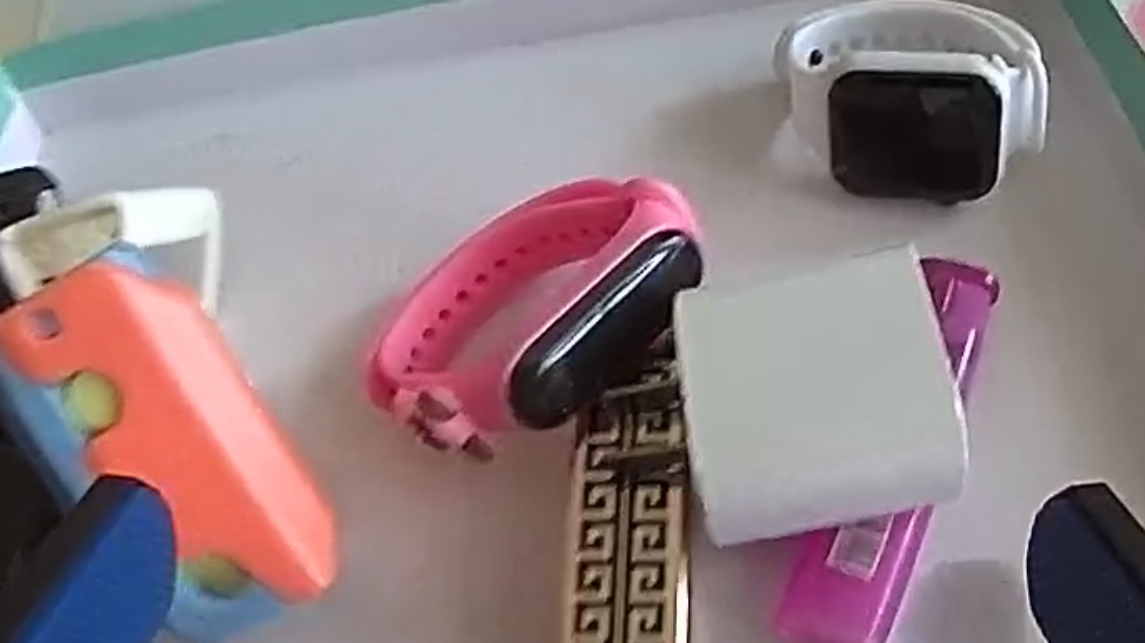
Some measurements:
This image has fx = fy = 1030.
Input: The gold-and-black patterned case at column 624, row 533 is where the white box at column 819, row 382 has to end up. Which way does it move, left or right?
[A] left [B] right
Output: [A] left
Input: If you start at the white smartwatch at column 920, row 97 and move toward the white box at column 819, row 382 in the picture, do you go down or up?
[A] up [B] down
Output: [B] down
Input: right or left: where does the white smartwatch at column 920, row 97 have to go to get to the gold-and-black patterned case at column 624, row 533?
[A] right [B] left
Output: [B] left
